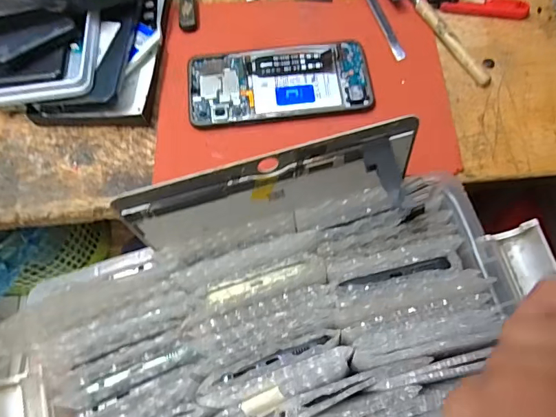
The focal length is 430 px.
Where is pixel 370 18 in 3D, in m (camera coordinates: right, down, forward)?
(0.088, -0.179, 0.405)

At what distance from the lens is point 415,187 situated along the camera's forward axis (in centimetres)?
20.7

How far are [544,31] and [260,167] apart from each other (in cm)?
34.5

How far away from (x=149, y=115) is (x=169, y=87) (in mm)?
31

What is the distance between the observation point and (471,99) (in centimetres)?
37.4

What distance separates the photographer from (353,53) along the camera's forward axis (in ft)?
1.27

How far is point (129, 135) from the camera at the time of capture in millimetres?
377

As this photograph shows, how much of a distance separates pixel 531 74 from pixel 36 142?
442mm

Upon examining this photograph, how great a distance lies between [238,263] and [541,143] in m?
0.28

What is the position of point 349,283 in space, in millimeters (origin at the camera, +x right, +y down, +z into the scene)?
(46, 48, 273)

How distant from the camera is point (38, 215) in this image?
13.96 inches

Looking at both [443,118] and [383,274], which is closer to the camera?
[383,274]

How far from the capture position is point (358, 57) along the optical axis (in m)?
0.38

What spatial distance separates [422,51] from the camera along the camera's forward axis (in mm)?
390

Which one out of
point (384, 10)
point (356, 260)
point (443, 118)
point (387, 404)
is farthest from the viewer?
point (384, 10)

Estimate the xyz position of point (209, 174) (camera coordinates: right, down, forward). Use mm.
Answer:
(-35, -17, 222)

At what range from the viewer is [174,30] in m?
0.41

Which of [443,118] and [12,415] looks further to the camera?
[443,118]

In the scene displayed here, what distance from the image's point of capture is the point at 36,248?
656mm

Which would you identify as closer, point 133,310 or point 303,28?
point 133,310

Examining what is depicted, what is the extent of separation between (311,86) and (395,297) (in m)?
0.20

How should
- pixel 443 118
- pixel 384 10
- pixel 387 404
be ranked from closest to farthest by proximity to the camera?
pixel 387 404 → pixel 443 118 → pixel 384 10

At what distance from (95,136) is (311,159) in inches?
9.21
